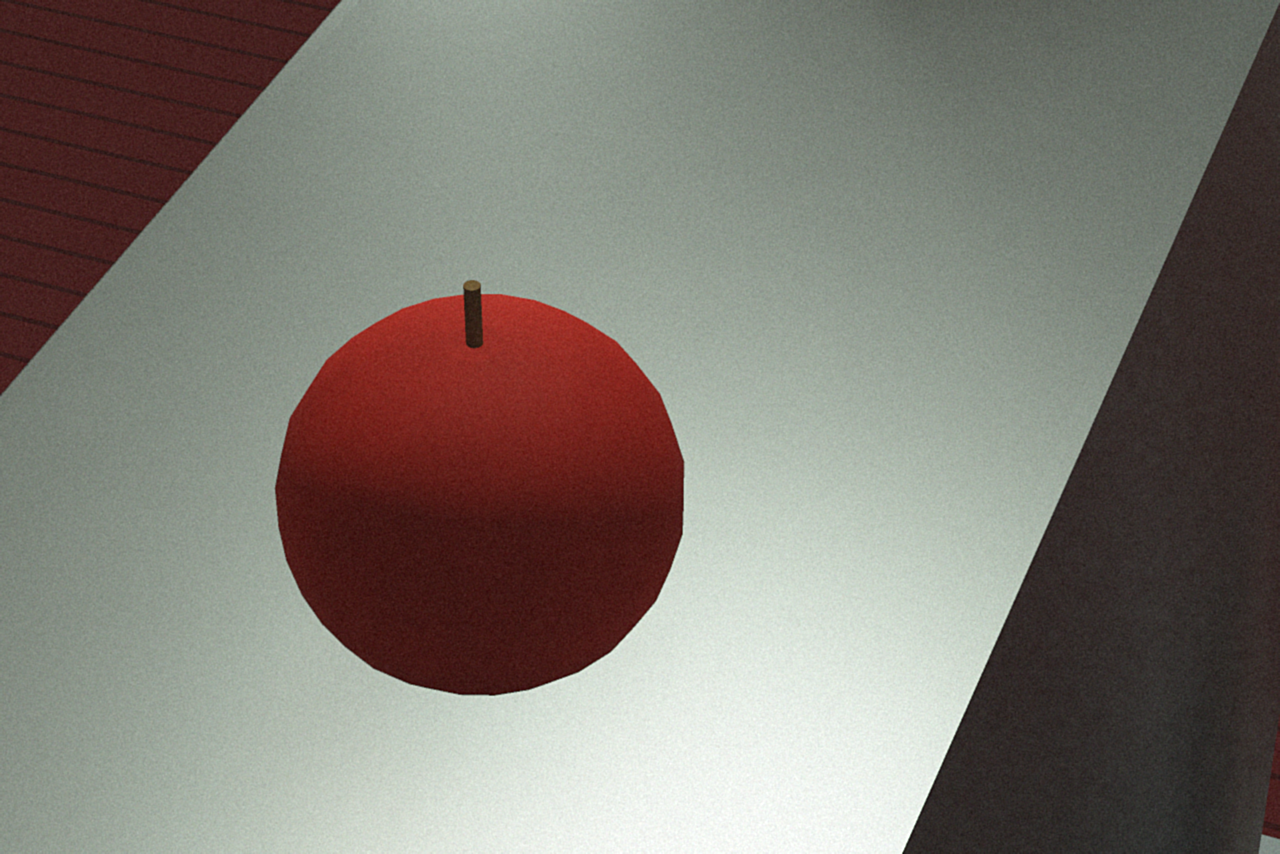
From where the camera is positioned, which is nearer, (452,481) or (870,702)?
(452,481)

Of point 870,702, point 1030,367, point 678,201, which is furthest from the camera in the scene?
point 678,201

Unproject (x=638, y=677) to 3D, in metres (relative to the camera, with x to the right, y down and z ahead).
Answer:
(0.000, 0.038, 0.510)

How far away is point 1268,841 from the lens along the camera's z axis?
112.9 cm

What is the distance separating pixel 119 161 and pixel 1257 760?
214.5 centimetres

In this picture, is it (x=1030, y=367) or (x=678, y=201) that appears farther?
(x=678, y=201)

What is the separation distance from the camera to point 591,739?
19.65 inches

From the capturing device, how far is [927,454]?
551 mm

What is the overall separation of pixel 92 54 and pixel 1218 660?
7.991 ft

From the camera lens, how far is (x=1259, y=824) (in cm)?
101.8

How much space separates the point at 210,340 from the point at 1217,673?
33.0 cm

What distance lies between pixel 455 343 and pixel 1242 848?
55.4 centimetres

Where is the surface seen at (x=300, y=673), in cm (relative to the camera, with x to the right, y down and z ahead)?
(-5.1, 3.7, 51.1)

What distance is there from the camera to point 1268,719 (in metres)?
0.971

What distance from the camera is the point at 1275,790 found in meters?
2.359

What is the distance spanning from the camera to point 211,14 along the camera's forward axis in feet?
10.445

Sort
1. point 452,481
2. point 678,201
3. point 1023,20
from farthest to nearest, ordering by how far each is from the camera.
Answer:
point 1023,20
point 678,201
point 452,481

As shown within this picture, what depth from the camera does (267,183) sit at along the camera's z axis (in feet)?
2.016

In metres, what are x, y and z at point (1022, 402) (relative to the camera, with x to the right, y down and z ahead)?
(0.063, -0.004, 0.562)

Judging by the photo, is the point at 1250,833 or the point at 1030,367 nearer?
the point at 1030,367

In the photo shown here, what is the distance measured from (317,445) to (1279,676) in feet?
1.798

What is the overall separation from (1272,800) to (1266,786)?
1.371m

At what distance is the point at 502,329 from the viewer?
0.486 metres
